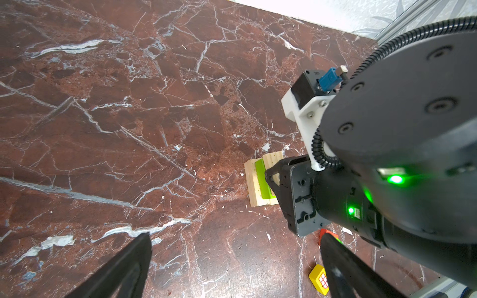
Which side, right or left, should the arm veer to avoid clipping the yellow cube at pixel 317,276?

left

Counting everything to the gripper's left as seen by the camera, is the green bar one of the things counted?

no

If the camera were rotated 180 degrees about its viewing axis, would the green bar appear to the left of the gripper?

yes

